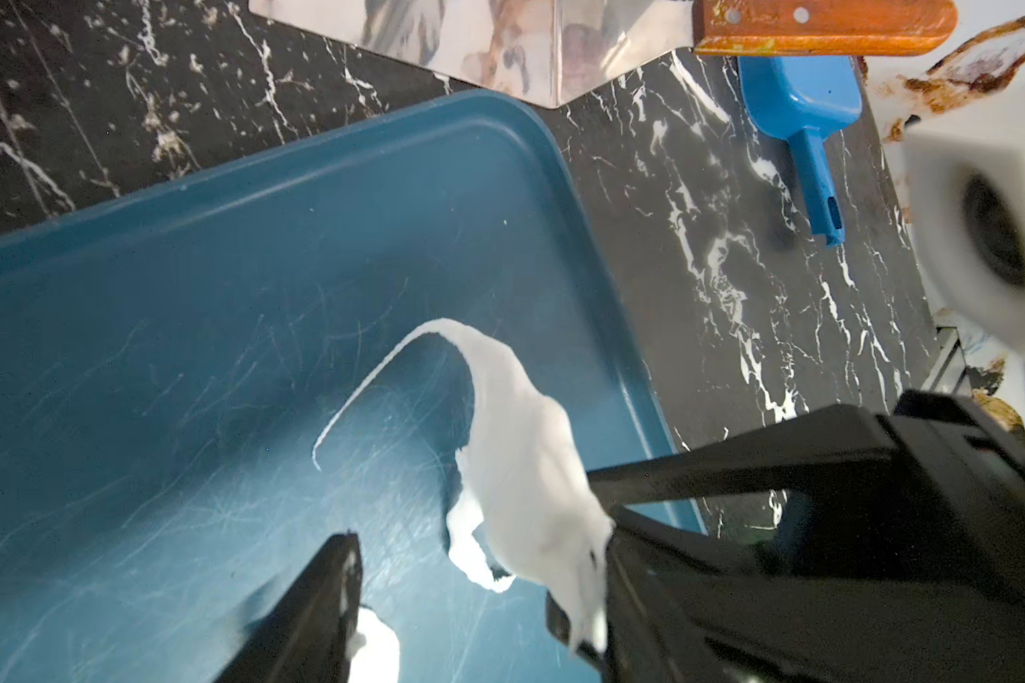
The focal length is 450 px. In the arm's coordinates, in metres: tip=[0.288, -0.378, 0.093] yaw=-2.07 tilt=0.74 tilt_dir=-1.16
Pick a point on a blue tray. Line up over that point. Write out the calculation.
Blue tray: pixel (105, 372)
Where the gripper would land: (378, 475)
Gap right in the image ≈ -0.077 m
Gap up in the image ≈ 0.035 m
Image right, in the arm's axes = (cos(yaw), sin(yaw)) = (cos(-2.07), sin(-2.07)) = (-0.479, -0.878)
Image up, in the arm's axes = (-sin(yaw), cos(yaw)) = (0.878, -0.479)
Move = gap right * image right + gap up * image up = -0.077 * (-0.479, -0.878) + 0.035 * (0.878, -0.479) = (0.068, 0.051) m
New position = tip + move = (0.288, -0.378) + (0.068, 0.051) = (0.356, -0.327) m
Distance to move = sqrt(0.068^2 + 0.051^2) = 0.085 m
Lined up to begin with (within 0.02 m)? 0.085 >= 0.02, so no
